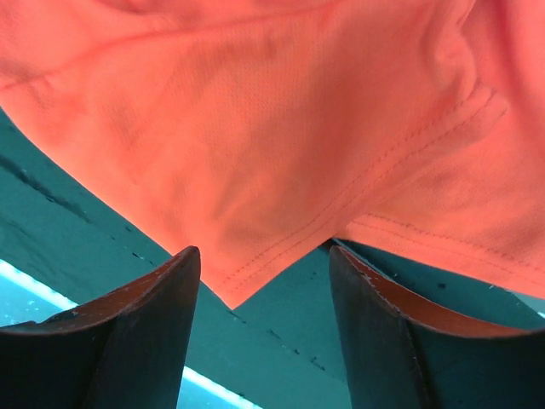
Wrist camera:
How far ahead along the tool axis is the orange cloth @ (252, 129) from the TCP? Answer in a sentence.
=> That'd be 3.3 cm.
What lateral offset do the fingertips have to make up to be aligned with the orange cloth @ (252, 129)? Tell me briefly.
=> Probably 0.4 cm to the left.
